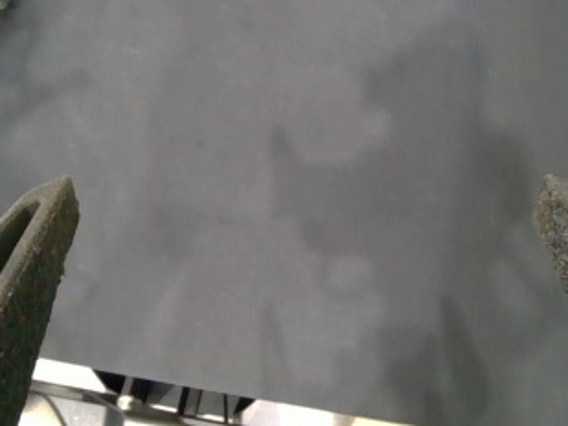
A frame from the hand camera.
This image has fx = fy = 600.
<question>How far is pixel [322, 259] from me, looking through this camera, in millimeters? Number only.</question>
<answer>336</answer>
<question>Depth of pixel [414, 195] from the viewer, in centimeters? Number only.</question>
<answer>31.7</answer>
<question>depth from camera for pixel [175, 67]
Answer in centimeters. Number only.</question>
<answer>32.2</answer>
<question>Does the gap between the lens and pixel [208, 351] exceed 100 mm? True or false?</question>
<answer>True</answer>
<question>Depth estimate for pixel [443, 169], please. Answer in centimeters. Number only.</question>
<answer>31.1</answer>
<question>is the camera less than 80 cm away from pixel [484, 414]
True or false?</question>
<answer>True</answer>
